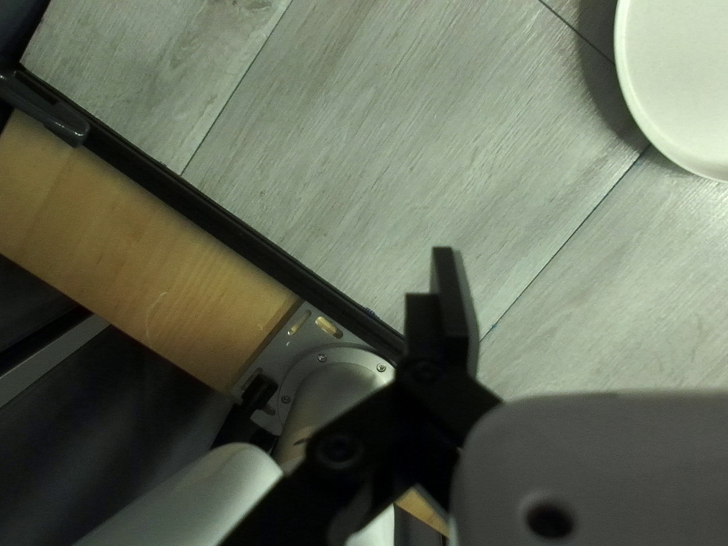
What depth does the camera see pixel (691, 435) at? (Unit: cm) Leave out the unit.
7.3
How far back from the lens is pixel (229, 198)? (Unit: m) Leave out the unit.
0.479
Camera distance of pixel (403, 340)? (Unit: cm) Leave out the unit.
51.9
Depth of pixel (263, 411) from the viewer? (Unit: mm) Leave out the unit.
457
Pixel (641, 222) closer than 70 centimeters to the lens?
Yep.
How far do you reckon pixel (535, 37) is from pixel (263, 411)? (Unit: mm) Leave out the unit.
380
